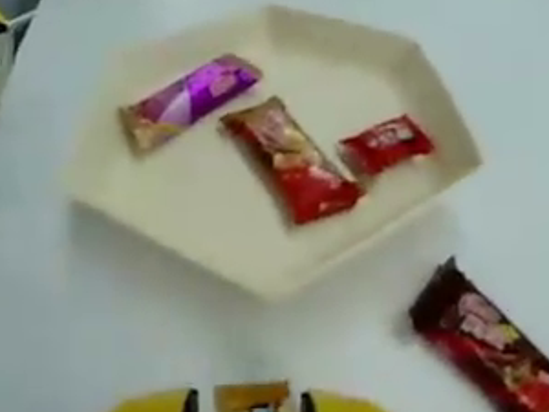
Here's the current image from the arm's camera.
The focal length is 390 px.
Does the purple packet seen at (193, 97) lie farther from the camera than the long red-orange packet seen at (293, 158)? Answer in JSON.
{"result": true}
Which is farther from the spot the photo was taken from, the small red packet seen at (387, 145) or the spot at pixel (469, 116)? Answer in JSON.
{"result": "spot at pixel (469, 116)"}
So how far is the dark red packet seen at (493, 341) from the cream hexagonal tray seen at (222, 260) in mm? Answer in JSON.
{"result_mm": 120}
Guess how far the cream hexagonal tray seen at (222, 260) is from the lens. In mm, please. Answer in JSON.
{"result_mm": 165}
Which is the far one, the dark red packet seen at (493, 341) or the spot at pixel (518, 94)? Answer in JSON.
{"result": "spot at pixel (518, 94)"}
